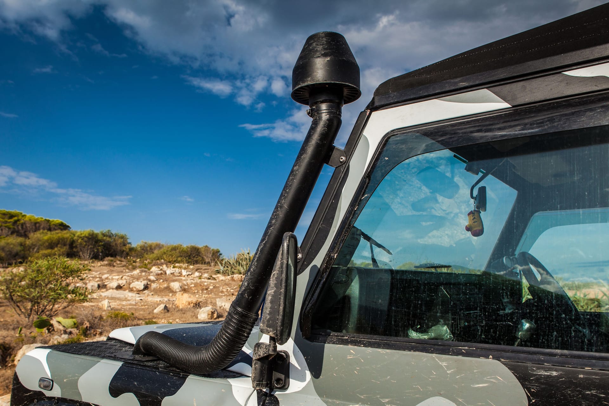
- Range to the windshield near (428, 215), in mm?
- 1598 mm.
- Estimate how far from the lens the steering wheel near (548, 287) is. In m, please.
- 1.414 m.
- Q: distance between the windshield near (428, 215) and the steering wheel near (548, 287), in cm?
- 38.1 cm.
